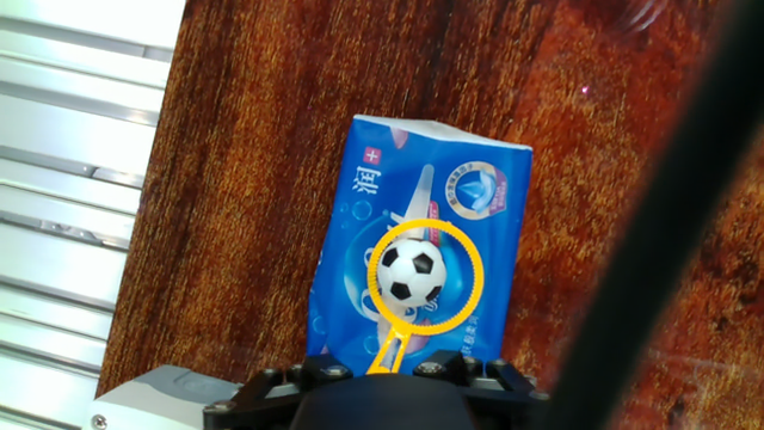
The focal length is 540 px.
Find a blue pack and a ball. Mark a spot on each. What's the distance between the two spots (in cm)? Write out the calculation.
Blue pack: pixel (425, 171), depth ≈ 27.8 cm
Ball: pixel (412, 266), depth ≈ 26.2 cm
Offset in the image plane ≈ 4.9 cm
Depth offset = 27.8 − 26.2 = 1.6 cm
Total distance = √(offset in the image plane² + depth offset²) = √(4.9² + 1.6²) = 5.2 cm
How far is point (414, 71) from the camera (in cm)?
32.0
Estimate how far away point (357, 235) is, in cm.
27.5
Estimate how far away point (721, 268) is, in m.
0.306
